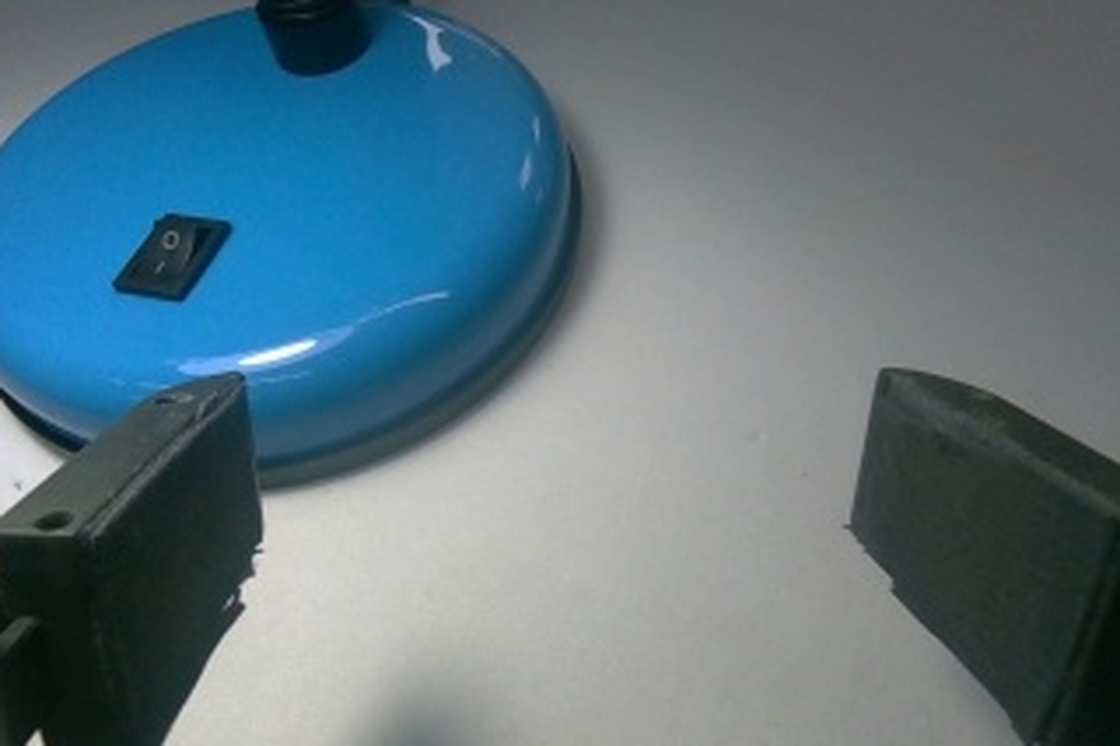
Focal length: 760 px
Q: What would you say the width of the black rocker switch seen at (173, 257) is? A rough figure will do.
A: about 2 centimeters
